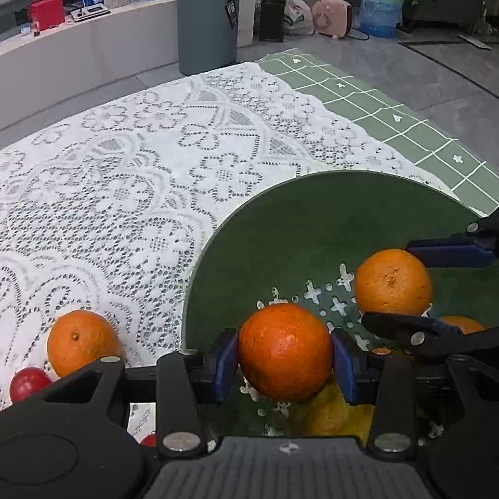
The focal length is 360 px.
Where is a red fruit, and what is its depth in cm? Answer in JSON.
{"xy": [28, 381], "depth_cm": 16.4}
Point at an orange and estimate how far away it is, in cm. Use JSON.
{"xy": [285, 348], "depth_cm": 13.3}
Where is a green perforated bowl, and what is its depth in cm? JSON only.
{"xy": [295, 244], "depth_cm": 22.7}
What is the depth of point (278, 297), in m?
0.244
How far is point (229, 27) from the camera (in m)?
1.194
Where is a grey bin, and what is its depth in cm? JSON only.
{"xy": [207, 3], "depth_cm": 107.0}
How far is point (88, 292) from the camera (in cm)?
23.5
